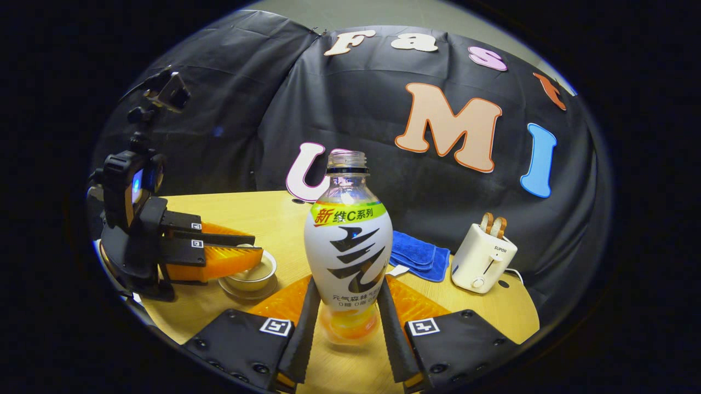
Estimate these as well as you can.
- depth reading for the point at (466, 96): 458 millimetres
- estimated depth of the pale teacup near (247, 280): 171 millimetres
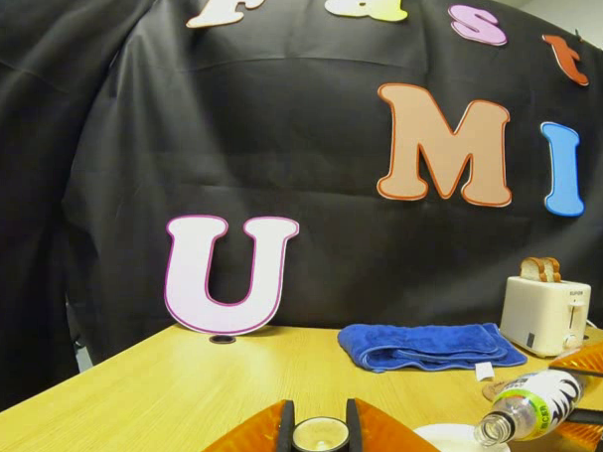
- depth reading for the lid near (320, 436): 97 millimetres
- estimated depth of the point at (141, 426): 226 millimetres
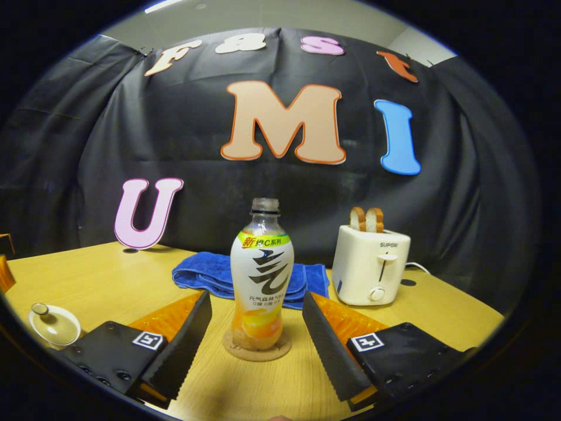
- depth reading for the point at (274, 347): 193 millimetres
- estimated depth of the point at (197, 152): 579 millimetres
